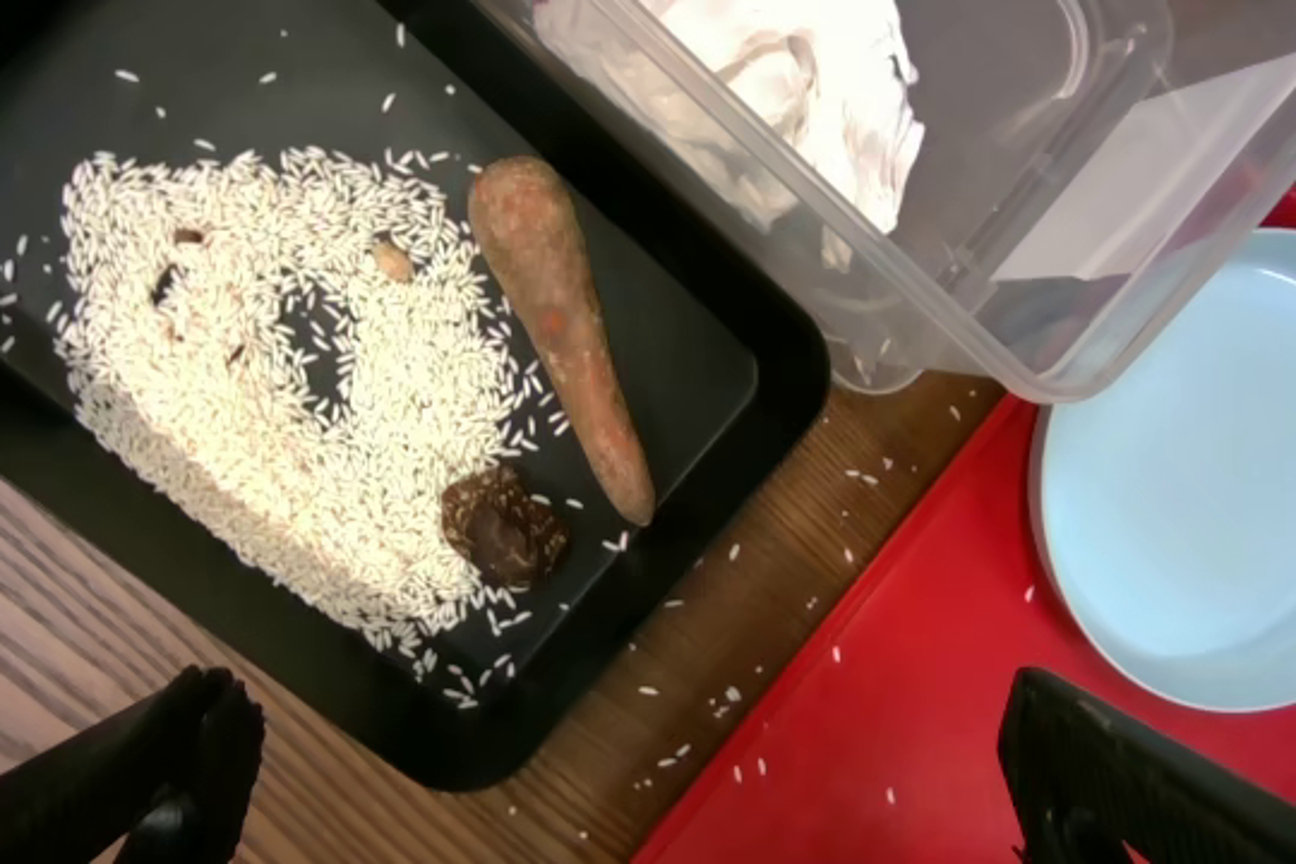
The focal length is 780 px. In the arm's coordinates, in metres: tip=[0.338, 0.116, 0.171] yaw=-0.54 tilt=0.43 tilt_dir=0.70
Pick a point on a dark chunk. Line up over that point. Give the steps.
Dark chunk: at (502, 529)
Going straight down, the gripper lands at: (552, 508)
Offset right in the image ≈ -0.016 m
Offset up in the image ≈ -0.004 m
Image right, in the arm's axes = (cos(yaw), sin(yaw)) = (cos(-0.54), sin(-0.54)) = (0.858, -0.514)
Image up, in the arm's axes = (-sin(yaw), cos(yaw)) = (0.514, 0.858)
Move = offset right · image right + offset up · image up = -0.016 · (0.858, -0.514) + (-0.004) · (0.514, 0.858) = (-0.016, 0.005) m
New position = tip + move = (0.338, 0.116) + (-0.016, 0.005) = (0.322, 0.121) m
Distance to move = √((-0.016)² + 0.005²) = 0.017 m
Already lined up (within 0.02 m)? 0.017 < 0.02, so yes
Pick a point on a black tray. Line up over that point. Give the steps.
Black tray: at (716, 344)
Going straight down, the gripper lands at: (552, 508)
Offset right in the image ≈ 0.058 m
Offset up in the image ≈ 0.057 m
Image right, in the arm's axes = (cos(yaw), sin(yaw)) = (cos(-0.54), sin(-0.54)) = (0.858, -0.514)
Image up, in the arm's axes = (-sin(yaw), cos(yaw)) = (0.514, 0.858)
Move = offset right · image right + offset up · image up = 0.058 · (0.858, -0.514) + 0.057 · (0.514, 0.858) = (0.079, 0.019) m
New position = tip + move = (0.338, 0.116) + (0.079, 0.019) = (0.417, 0.135) m
Distance to move = √(0.079² + 0.019²) = 0.081 m
Already lined up (within 0.02 m)? 0.081 ≥ 0.02, so no
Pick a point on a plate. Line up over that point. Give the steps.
Plate: at (1213, 478)
Going straight down, the gripper lands at: (552, 508)
Offset right in the image ≈ 0.265 m
Offset up in the image ≈ 0.007 m
Image right, in the arm's axes = (cos(yaw), sin(yaw)) = (cos(-0.54), sin(-0.54)) = (0.858, -0.514)
Image up, in the arm's axes = (-sin(yaw), cos(yaw)) = (0.514, 0.858)
Move = offset right · image right + offset up · image up = 0.265 · (0.858, -0.514) + 0.007 · (0.514, 0.858) = (0.231, -0.130) m
New position = tip + move = (0.338, 0.116) + (0.231, -0.130) = (0.569, -0.014) m
Distance to move = √(0.231² + (-0.130)²) = 0.265 m
Already lined up (within 0.02 m)? 0.265 ≥ 0.02, so no
